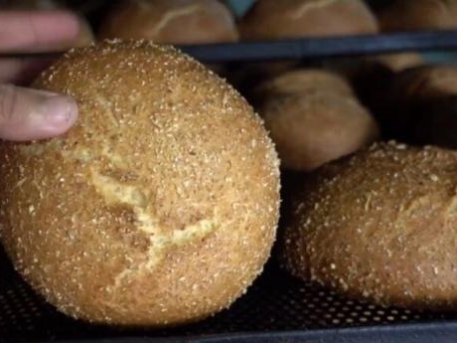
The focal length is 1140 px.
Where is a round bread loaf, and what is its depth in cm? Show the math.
Location: (141, 190)
Edge pixels: (77, 317), (203, 67)
Size in pixels = sqrt((203 - 77)^2 + (317 - 67)^2) = 280 px
Real size ≈ 13.7 cm
Depth = focal length * real size / size in pixels = 1140 * 13.7 / 280 = 55.8 cm
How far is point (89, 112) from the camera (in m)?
0.558
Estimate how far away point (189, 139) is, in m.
0.552
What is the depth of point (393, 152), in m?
0.677
